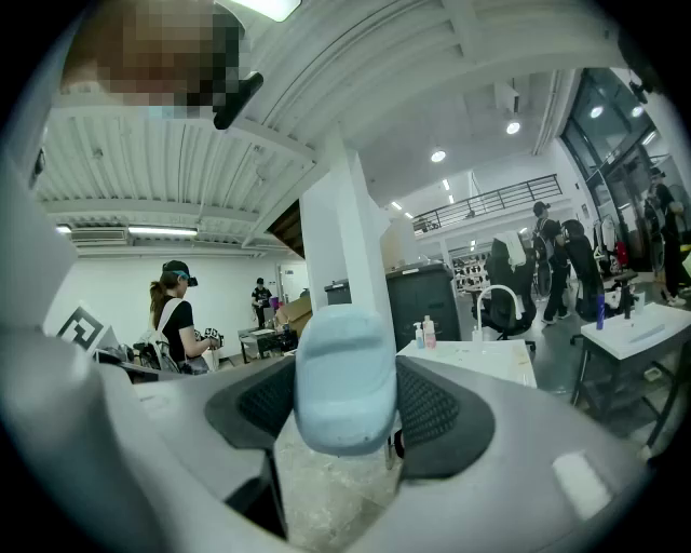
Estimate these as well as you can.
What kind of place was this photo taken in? It was taken indoors, in a large workshop-like room with white walls and a high ceiling.
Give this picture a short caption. Gripper holding a light blue object indoors
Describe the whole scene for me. A fisheye view shows a gripper holding a smooth light blue object in front of a large white room. Several people stand around the room, and white sinks, bottles and black chairs can be seen on the right. A railing runs along an upper level in the background.
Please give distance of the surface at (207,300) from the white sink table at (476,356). 4.29 metres
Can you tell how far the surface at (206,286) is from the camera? 2.94 metres
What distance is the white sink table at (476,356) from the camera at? 0.64 metres
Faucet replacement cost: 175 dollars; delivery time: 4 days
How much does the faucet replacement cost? The faucet replacement costs 175 dollars.
